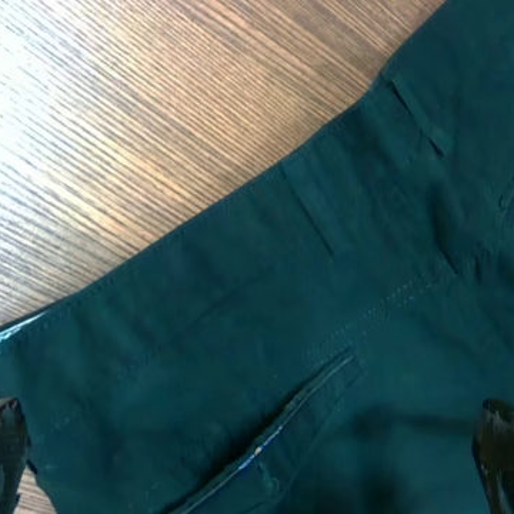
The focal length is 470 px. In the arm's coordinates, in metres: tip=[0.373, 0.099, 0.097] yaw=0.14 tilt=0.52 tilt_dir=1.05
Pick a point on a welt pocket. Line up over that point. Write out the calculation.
Welt pocket: at (252, 483)
Going straight down, the gripper lands at: (167, 322)
Gap right in the picture ≈ 0.038 m
Gap up in the picture ≈ -0.078 m
Picture right, in the arm's axes = (cos(yaw), sin(yaw)) = (cos(0.14), sin(0.14)) = (0.990, 0.140)
Picture up, in the arm's axes = (-sin(yaw), cos(yaw)) = (-0.140, 0.990)
Move = gap right × picture right + gap up × picture up = 0.038 × (0.990, 0.140) + (-0.078) × (-0.140, 0.990) = (0.049, -0.072) m
Goal = tip + move = (0.373, 0.099) + (0.049, -0.072) = (0.422, 0.027) m
Length of the move = √(0.049² + (-0.072)²) = 0.087 m
Lined up before the move (within 0.02 m)? 0.087 ≥ 0.02, so no
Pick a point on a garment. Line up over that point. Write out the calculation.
Garment: at (456, 261)
Going straight down, the gripper lands at: (167, 322)
Gap right in the picture ≈ 0.155 m
Gap up in the picture ≈ 0.024 m
Picture right, in the arm's axes = (cos(yaw), sin(yaw)) = (cos(0.14), sin(0.14)) = (0.990, 0.140)
Picture up, in the arm's axes = (-sin(yaw), cos(yaw)) = (-0.140, 0.990)
Move = gap right × picture right + gap up × picture up = 0.155 × (0.990, 0.140) + 0.024 × (-0.140, 0.990) = (0.150, 0.045) m
Goal = tip + move = (0.373, 0.099) + (0.150, 0.045) = (0.523, 0.144) m
Length of the move = √(0.150² + 0.045²) = 0.157 m
Lined up before the move (within 0.02 m)? 0.157 ≥ 0.02, so no
